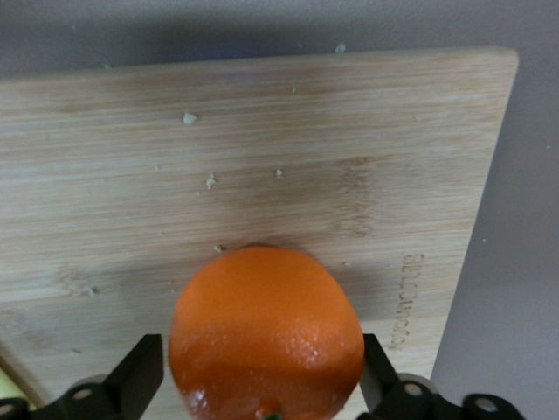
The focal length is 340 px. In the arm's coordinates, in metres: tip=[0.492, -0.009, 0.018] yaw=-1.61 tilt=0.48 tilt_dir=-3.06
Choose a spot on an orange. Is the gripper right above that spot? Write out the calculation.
Orange: pixel (266, 339)
Where the gripper would land: (260, 327)
Error right in the image ≈ 0.004 m
Error up in the image ≈ 0.049 m (as if seen from straight overhead; perspective puts the point's pixel below the landing spot)
Image right, in the arm's axes = (cos(yaw), sin(yaw)) = (cos(-1.61), sin(-1.61)) = (-0.039, -0.999)
Image up, in the arm's axes = (-sin(yaw), cos(yaw)) = (0.999, -0.039)
Move = error right × image right + error up × image up = 0.004 × (-0.039, -0.999) + 0.049 × (0.999, -0.039) = (0.049, -0.006) m
Goal = tip + move = (0.492, -0.009) + (0.049, -0.006) = (0.541, -0.015) m
Length of the move = √(0.049² + (-0.006)²) = 0.049 m
Lined up (within 0.02 m)? 0.049 ≥ 0.02, so no
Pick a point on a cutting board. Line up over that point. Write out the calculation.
Cutting board: pixel (350, 159)
Where the gripper would land: (260, 327)
Error right in the image ≈ 0.039 m
Error up in the image ≈ 0.089 m
Image right, in the arm's axes = (cos(yaw), sin(yaw)) = (cos(-1.61), sin(-1.61)) = (-0.039, -0.999)
Image up, in the arm's axes = (-sin(yaw), cos(yaw)) = (0.999, -0.039)
Move = error right × image right + error up × image up = 0.039 × (-0.039, -0.999) + 0.089 × (0.999, -0.039) = (0.087, -0.042) m
Goal = tip + move = (0.492, -0.009) + (0.087, -0.042) = (0.579, -0.051) m
Length of the move = √(0.087² + (-0.042)²) = 0.097 m
Lined up before moving (within 0.02 m)? 0.097 ≥ 0.02, so no
